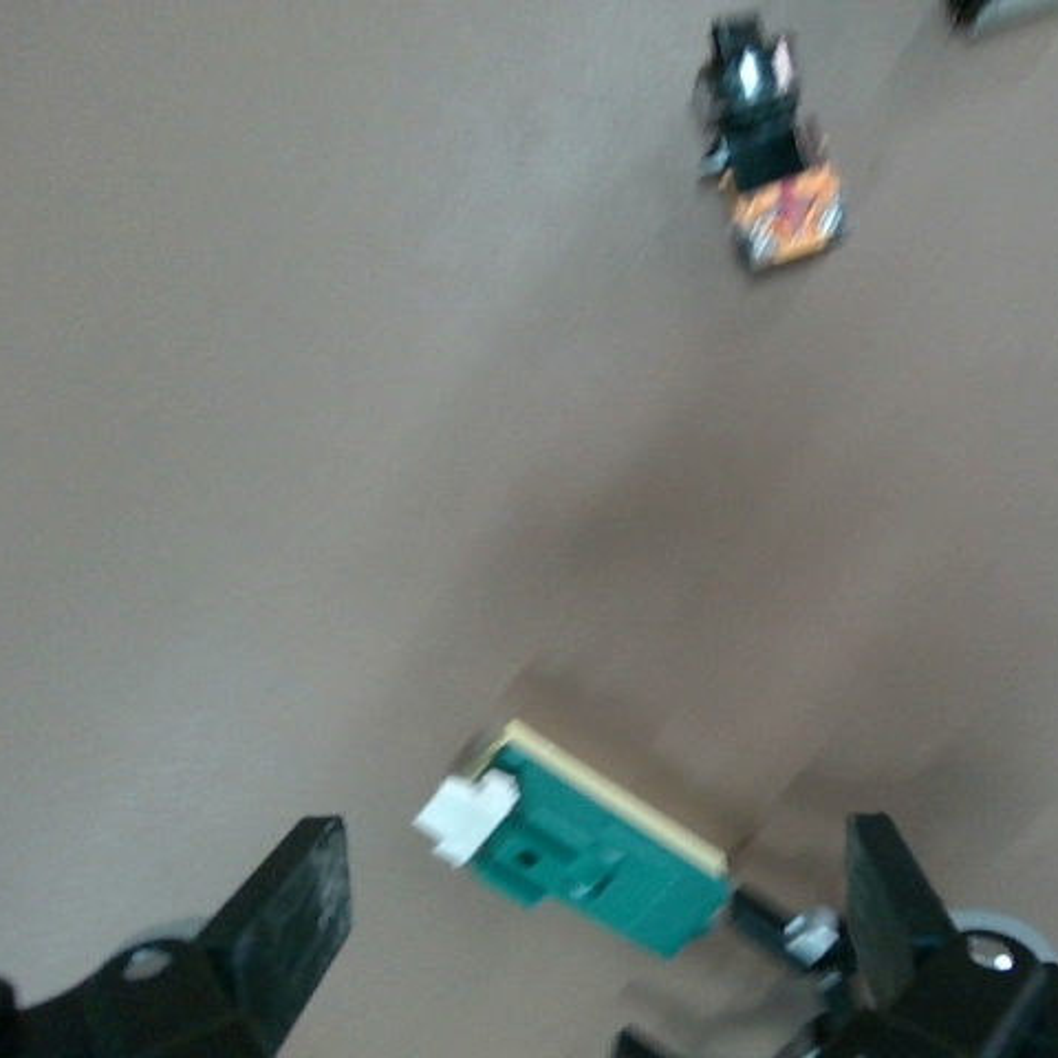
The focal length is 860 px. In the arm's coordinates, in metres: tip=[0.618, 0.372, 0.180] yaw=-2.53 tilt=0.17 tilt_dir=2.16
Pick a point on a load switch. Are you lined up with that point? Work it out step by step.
Load switch: at (591, 849)
Where the gripper would land: (623, 547)
Offset right in the image ≈ -0.014 m
Offset up in the image ≈ -0.121 m
Image right, in the arm's axes = (cos(yaw), sin(yaw)) = (cos(-2.53), sin(-2.53)) = (-0.819, -0.574)
Image up, in the arm's axes = (-sin(yaw), cos(yaw)) = (0.574, -0.819)
Move = offset right × image right + offset up × image up = -0.014 × (-0.819, -0.574) + (-0.121) × (0.574, -0.819) = (-0.058, 0.107) m
Goal = tip + move = (0.618, 0.372) + (-0.058, 0.107) = (0.560, 0.479) m
Length of the move = √((-0.058)² + 0.107²) = 0.122 m
Lined up (within 0.02 m)? 0.122 ≥ 0.02, so no
